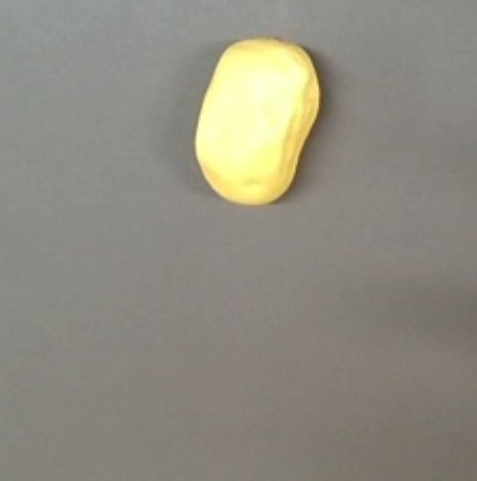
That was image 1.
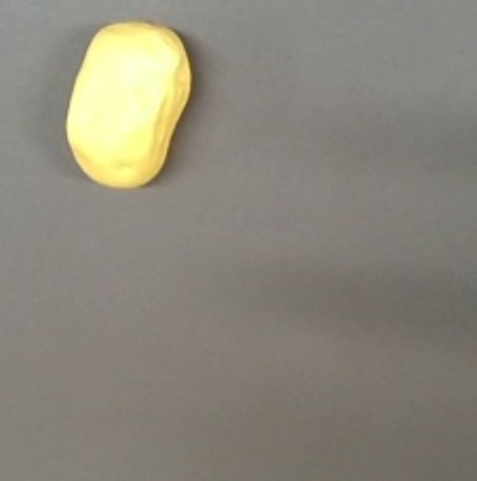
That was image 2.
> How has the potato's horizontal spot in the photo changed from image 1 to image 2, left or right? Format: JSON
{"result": "left"}
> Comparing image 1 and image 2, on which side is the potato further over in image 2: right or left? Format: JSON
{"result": "left"}
